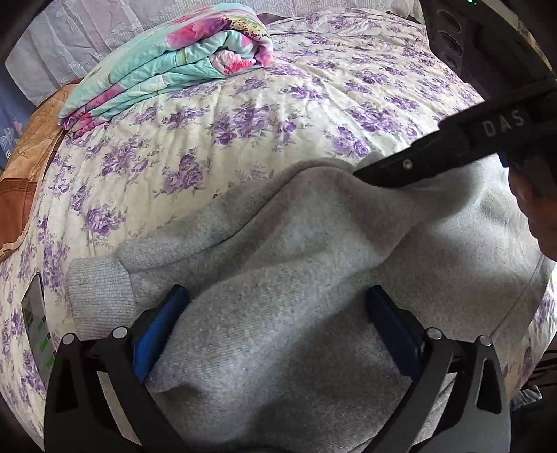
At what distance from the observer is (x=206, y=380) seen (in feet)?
0.210

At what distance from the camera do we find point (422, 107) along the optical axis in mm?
238

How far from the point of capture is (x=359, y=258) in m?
0.096

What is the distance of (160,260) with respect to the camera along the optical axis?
0.365 feet

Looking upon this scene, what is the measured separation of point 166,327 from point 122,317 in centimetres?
5.2

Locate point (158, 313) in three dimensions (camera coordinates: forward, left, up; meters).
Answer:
(0.079, 0.052, -0.037)

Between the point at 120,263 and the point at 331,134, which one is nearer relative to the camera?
the point at 120,263

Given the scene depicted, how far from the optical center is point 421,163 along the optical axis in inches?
3.33

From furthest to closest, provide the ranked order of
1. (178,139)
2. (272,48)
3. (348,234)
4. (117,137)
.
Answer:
1. (272,48)
2. (117,137)
3. (178,139)
4. (348,234)

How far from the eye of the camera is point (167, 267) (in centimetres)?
11.7

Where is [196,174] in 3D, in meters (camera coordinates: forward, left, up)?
(0.174, 0.070, 0.047)

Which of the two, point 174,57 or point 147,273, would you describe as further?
point 174,57

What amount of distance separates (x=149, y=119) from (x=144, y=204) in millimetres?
158

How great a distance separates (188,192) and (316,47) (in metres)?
0.495

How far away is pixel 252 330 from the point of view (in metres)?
0.077

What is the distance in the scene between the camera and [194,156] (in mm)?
185

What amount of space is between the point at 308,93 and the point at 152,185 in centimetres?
20.7

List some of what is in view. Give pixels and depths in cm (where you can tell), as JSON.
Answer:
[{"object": "grey pants", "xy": [279, 272], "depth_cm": 8.8}, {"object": "folded turquoise-and-pink floral comforter", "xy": [167, 66], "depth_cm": 23.6}, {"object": "phone", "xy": [37, 314]}]
